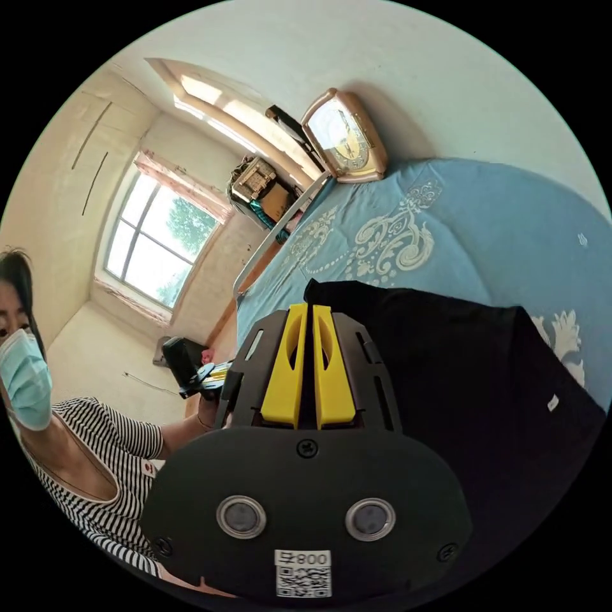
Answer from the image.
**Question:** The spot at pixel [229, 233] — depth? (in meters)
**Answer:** Around 3.095 meters.

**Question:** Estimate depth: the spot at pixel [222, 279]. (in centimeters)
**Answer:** Around 358.5 centimeters.

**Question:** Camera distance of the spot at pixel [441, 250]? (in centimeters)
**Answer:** Around 29.0 centimeters.

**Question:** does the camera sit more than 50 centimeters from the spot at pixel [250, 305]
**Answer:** Yep.

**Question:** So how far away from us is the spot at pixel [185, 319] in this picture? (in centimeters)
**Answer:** Around 372.7 centimeters.

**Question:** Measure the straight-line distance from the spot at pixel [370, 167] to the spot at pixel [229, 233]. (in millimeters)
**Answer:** Around 3228 millimeters.

